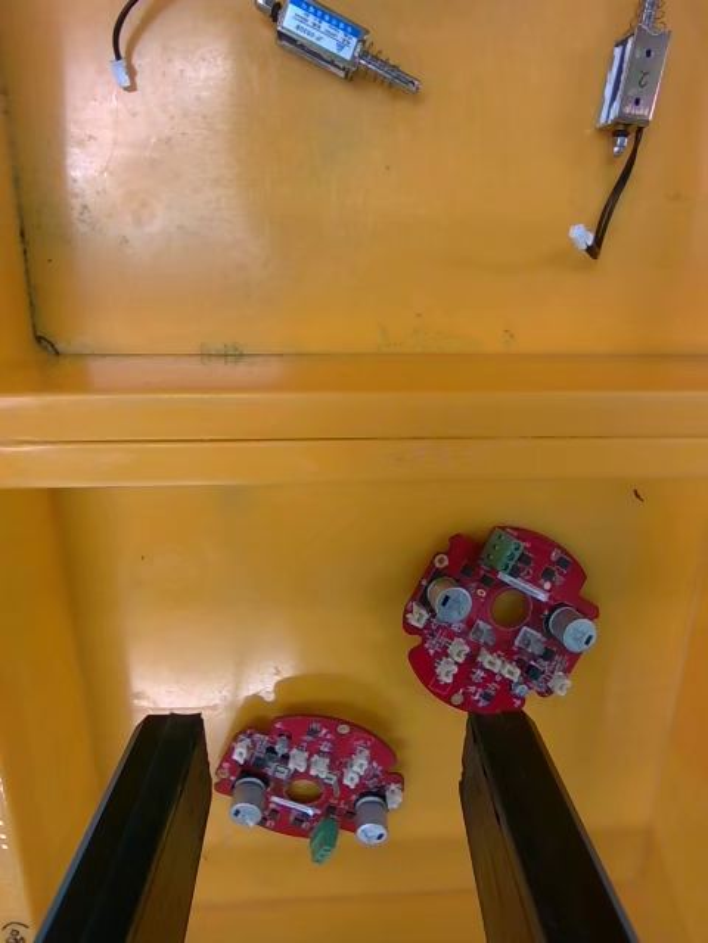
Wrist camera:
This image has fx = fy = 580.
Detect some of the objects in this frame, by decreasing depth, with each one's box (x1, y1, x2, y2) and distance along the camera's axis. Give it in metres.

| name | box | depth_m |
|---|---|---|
| red circuit board | [214, 716, 404, 838] | 0.282 |
| red circuit board | [404, 526, 599, 713] | 0.268 |

